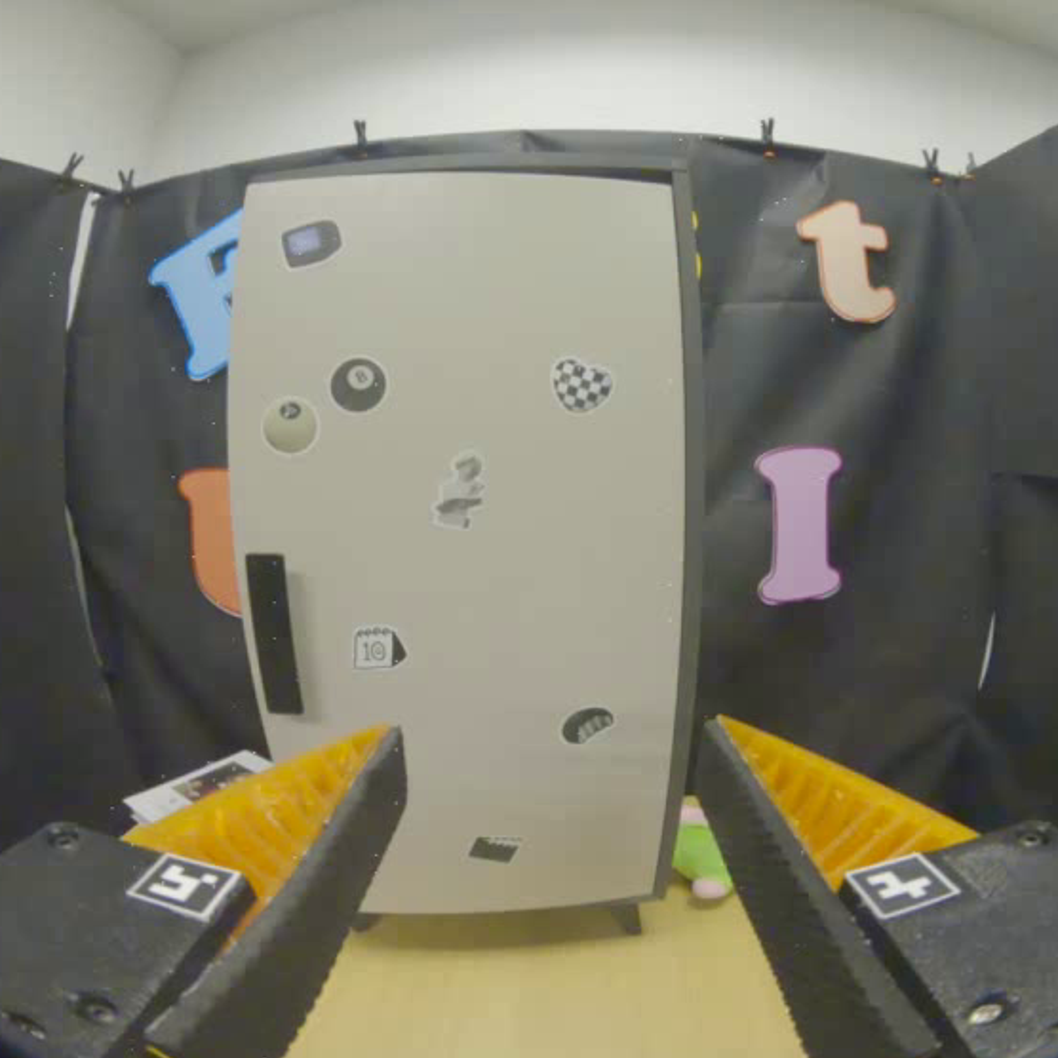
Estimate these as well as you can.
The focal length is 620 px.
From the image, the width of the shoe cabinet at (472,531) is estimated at 37.7 cm.
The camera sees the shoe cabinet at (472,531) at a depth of 48.8 cm.
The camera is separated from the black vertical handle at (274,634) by 47.4 cm.
